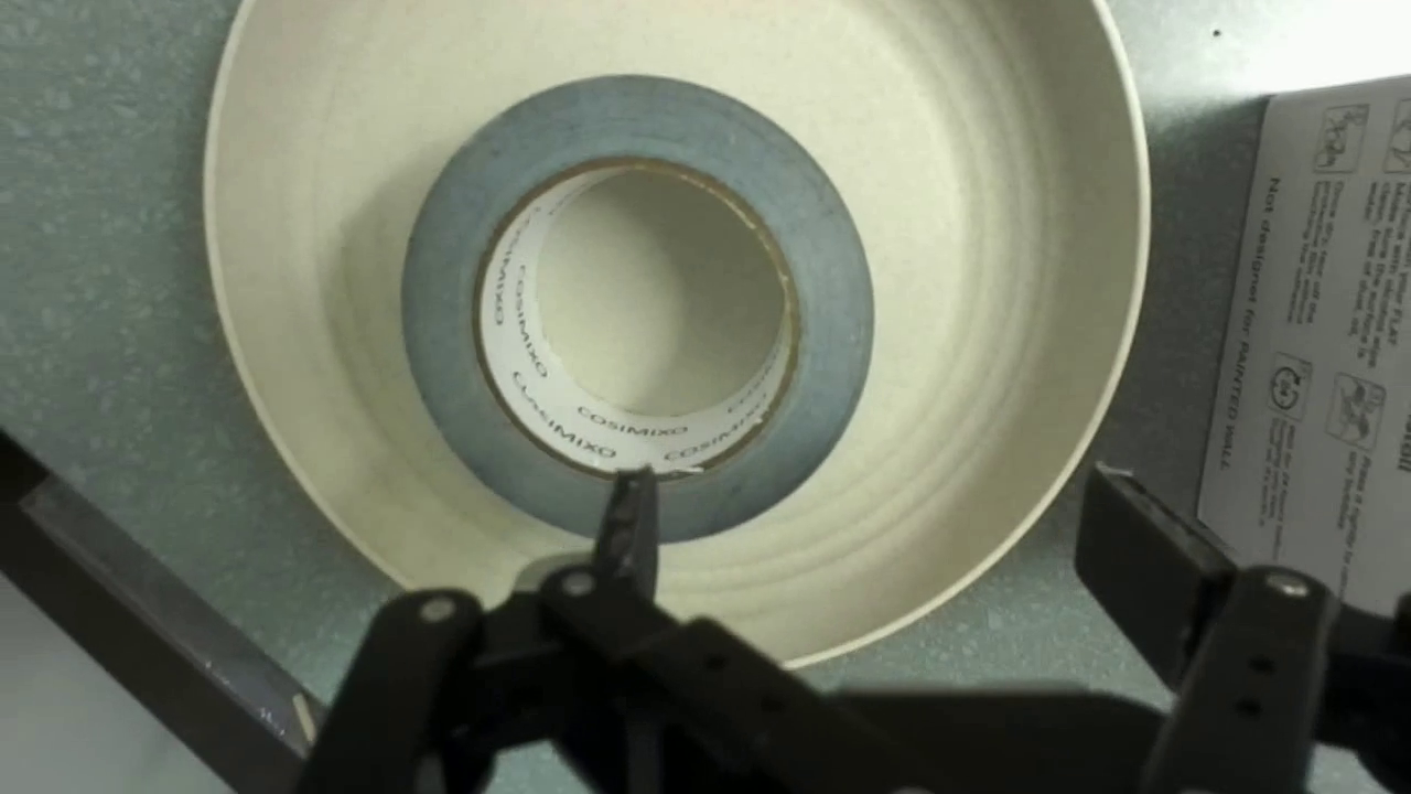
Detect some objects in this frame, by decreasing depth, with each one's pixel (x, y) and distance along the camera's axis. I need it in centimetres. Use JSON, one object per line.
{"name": "beige bowl", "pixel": [987, 158], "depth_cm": 23.0}
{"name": "gray tape roll", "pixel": [549, 460], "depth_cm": 20.8}
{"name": "white printed box", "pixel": [1307, 469], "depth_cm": 20.5}

